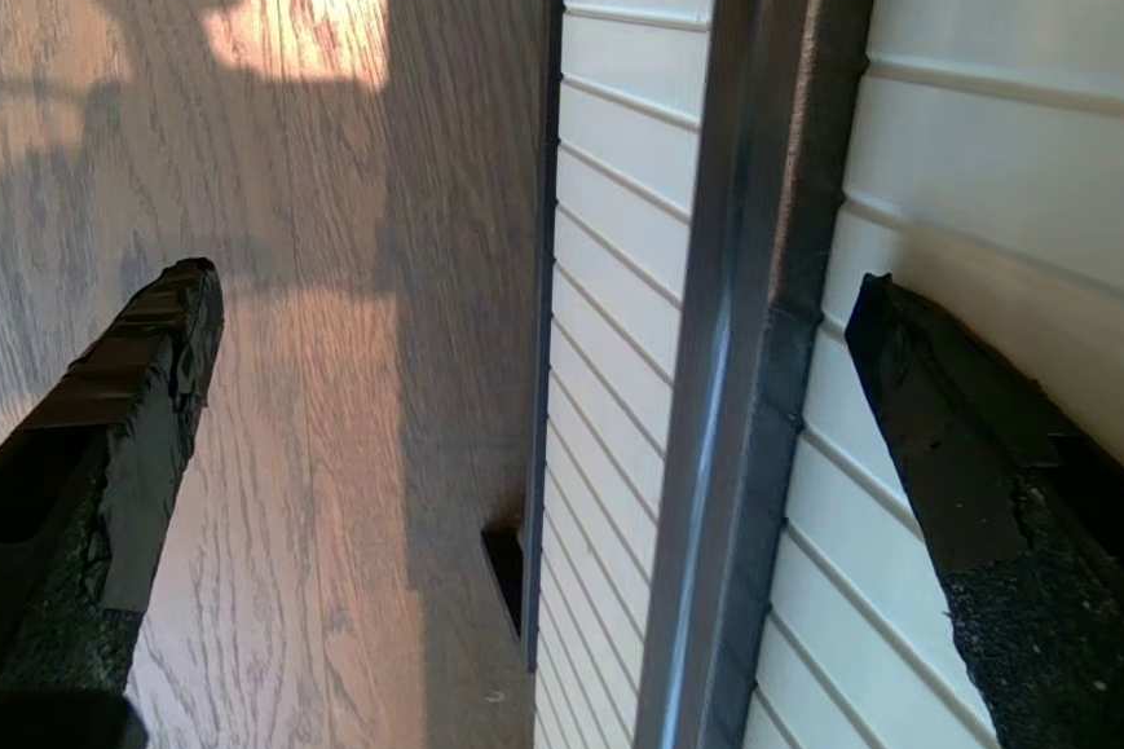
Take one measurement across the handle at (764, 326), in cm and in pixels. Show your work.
Actual size ≈ 2.5 cm
Opposite edges: (681, 317), (815, 332)
Apparent size = sqrt((815 - 681)^2 + (332 - 317)^2) = 135 px
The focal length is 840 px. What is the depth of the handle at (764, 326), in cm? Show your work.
Depth = focal length * actual size / apparent size = 840 * 2.5 / 135 = 15.6 cm
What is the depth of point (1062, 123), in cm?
9.3
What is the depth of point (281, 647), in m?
0.492
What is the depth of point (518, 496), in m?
0.486
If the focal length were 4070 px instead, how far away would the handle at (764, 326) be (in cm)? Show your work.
Depth = focal length * actual size / apparent size = 4070 * 2.5 / 135 = 75.4 cm
